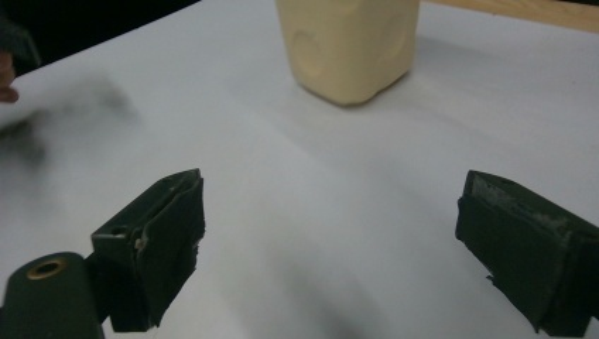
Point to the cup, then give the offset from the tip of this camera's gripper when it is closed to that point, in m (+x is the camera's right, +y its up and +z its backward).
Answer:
(346, 45), offset (0.022, 0.085, -0.082)

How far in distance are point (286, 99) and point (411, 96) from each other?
0.101 metres

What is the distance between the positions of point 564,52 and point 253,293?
28.5 cm

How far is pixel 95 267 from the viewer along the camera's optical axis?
6.1 cm

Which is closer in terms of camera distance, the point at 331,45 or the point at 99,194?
the point at 331,45

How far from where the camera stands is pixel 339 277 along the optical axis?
151 mm

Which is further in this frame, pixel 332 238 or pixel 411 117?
pixel 411 117

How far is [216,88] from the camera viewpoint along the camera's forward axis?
11.73 inches

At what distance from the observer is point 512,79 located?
226mm

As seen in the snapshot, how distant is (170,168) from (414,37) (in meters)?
0.207

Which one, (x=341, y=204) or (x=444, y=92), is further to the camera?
(x=444, y=92)

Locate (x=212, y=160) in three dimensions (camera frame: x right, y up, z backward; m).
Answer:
(-0.064, 0.006, -0.228)

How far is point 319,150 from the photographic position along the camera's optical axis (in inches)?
8.42

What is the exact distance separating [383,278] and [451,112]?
133 millimetres

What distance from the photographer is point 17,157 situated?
28.2 centimetres

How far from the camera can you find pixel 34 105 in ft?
1.152

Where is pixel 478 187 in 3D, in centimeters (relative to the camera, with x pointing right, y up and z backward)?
(4.8, -0.5, -8.2)

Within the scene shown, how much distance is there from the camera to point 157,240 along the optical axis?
0.066m
